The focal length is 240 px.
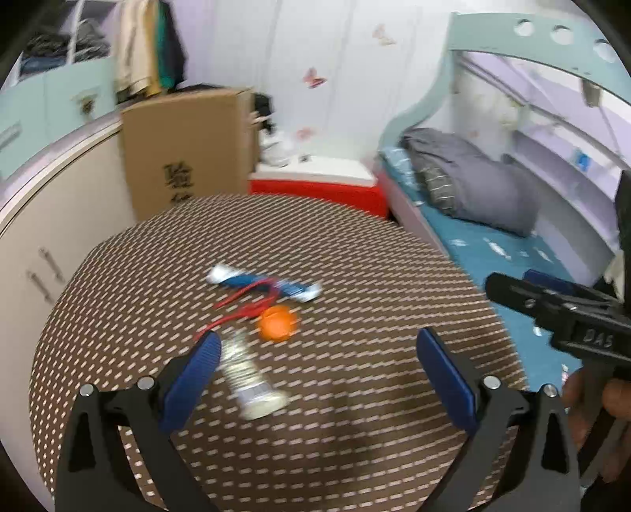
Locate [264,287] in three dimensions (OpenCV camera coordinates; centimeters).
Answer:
(-5.1, 2.4, 23.0)

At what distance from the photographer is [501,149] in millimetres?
1410

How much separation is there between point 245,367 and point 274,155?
1204 millimetres

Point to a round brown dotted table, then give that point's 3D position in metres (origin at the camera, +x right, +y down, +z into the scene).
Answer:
(355,433), at (0.029, 0.129, 0.148)

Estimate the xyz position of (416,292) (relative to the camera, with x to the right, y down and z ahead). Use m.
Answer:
(0.115, 0.034, 0.265)

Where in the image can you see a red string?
[264,305]

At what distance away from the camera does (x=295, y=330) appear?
0.687ft

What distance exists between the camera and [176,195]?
75.1 centimetres

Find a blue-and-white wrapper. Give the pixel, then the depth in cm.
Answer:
[241, 279], 22.6 cm

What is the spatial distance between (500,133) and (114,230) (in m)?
2.465

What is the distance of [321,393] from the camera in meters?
0.170

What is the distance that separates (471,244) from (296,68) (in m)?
1.285

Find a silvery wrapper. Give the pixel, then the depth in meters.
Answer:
(247, 374), 0.165 meters

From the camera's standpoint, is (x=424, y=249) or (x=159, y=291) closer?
(x=159, y=291)

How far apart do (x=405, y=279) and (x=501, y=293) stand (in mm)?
162

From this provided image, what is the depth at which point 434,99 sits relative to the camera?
1.169m

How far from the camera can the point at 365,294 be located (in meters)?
0.252

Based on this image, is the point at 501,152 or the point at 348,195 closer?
the point at 348,195

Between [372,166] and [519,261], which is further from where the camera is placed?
[372,166]

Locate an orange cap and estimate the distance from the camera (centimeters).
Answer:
(277, 323), 20.2 centimeters

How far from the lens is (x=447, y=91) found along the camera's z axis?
111.2cm

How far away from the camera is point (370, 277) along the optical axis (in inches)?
10.63
